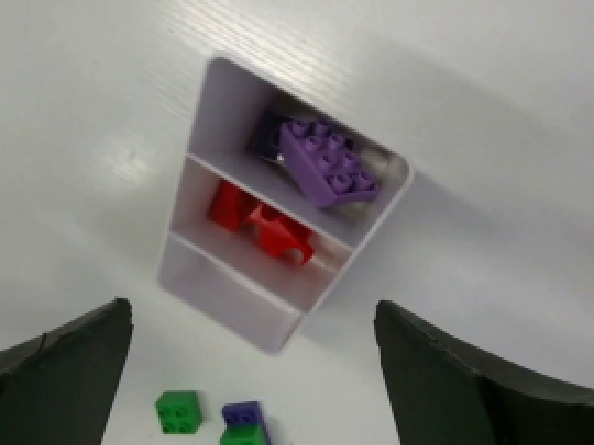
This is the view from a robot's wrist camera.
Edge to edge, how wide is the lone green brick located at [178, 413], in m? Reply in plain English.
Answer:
The physical width of the lone green brick located at [178, 413] comes out to 0.037 meters.
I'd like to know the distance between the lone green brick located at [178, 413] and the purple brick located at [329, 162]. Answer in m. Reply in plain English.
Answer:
The straight-line distance between the lone green brick located at [178, 413] and the purple brick located at [329, 162] is 0.252 meters.
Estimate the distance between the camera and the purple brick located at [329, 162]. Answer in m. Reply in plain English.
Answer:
From the lens, the purple brick located at [329, 162] is about 0.237 meters away.
